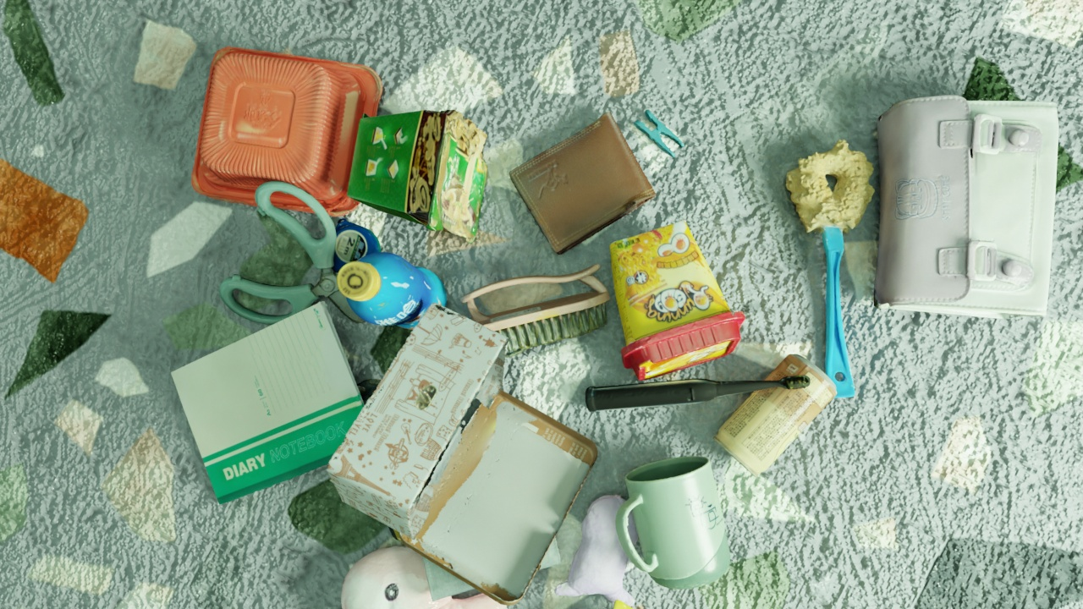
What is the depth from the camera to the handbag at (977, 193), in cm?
73.5
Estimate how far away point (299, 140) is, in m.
0.75
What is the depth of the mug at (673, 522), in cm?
73.3
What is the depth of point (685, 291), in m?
0.69
